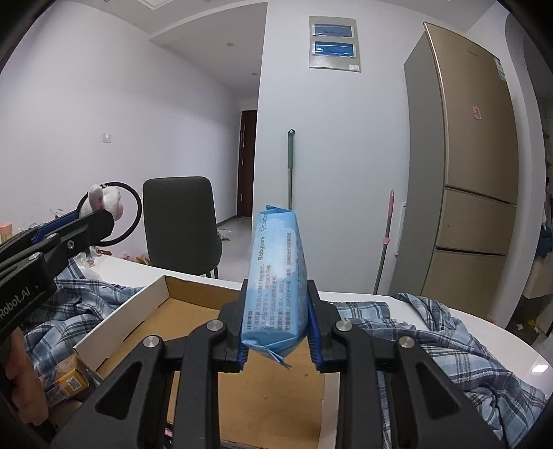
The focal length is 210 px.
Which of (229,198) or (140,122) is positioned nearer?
(140,122)

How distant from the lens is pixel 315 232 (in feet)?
4.227

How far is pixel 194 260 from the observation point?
1.049m

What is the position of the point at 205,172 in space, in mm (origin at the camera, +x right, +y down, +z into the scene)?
(-1045, -874, 2967)

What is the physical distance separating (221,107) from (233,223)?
2.076 m

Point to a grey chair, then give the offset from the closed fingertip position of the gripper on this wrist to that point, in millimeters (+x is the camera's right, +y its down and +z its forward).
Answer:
(180,220), offset (-452, -84, 814)

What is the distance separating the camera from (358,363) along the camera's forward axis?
0.186 feet

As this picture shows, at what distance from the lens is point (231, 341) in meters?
0.073

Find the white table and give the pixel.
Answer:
[517,348]

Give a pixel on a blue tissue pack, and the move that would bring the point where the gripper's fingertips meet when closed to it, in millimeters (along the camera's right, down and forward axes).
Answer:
[277,275], offset (0, -17, -41)

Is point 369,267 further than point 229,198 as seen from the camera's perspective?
No

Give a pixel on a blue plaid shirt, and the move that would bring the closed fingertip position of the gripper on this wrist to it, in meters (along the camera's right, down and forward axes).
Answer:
(431, 342), offset (0.177, 0.091, 0.038)

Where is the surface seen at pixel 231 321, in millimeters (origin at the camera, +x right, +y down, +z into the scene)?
(-18, 38, 82)

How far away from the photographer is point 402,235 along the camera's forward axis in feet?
3.672

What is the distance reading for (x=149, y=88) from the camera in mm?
1515

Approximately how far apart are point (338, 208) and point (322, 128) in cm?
49.1

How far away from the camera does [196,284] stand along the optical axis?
27.1cm

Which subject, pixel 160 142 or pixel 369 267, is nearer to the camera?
pixel 369 267

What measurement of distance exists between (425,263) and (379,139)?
74.5 cm

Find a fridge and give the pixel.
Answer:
(473,165)

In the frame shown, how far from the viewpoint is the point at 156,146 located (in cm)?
188.9

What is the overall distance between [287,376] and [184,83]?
2.944m
